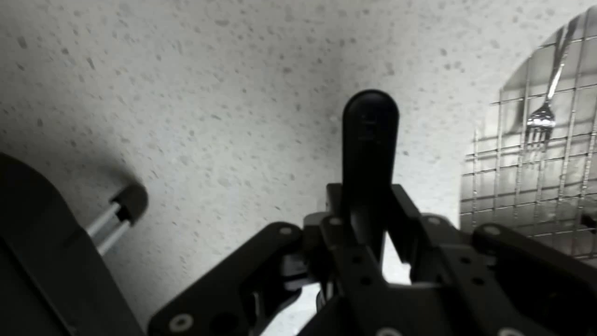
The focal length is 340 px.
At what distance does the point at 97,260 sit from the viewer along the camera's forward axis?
0.149 metres

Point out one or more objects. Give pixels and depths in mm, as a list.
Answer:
- scoop [371, 130]: 129 mm
- fork [543, 114]: 385 mm

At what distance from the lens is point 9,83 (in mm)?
174

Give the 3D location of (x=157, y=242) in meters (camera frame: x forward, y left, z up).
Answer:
(0.218, 0.091, -0.047)

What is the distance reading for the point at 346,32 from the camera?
159 millimetres

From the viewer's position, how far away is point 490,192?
44.9 cm

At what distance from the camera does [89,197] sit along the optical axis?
204 mm

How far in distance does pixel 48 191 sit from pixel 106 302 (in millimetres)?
53

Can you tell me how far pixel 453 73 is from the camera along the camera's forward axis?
6.52 inches

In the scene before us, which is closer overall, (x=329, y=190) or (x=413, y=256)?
(x=413, y=256)

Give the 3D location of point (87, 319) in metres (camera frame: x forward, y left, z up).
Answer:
(0.138, 0.086, -0.060)

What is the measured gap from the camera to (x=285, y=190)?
0.650 feet

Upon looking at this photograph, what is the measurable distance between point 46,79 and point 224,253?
0.136 metres

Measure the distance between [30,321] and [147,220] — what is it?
9.5 centimetres

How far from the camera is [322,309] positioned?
0.290 feet

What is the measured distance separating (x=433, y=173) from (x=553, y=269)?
9.4 centimetres

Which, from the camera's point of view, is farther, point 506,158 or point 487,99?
point 506,158

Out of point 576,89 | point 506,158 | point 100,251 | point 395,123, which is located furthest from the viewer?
point 506,158
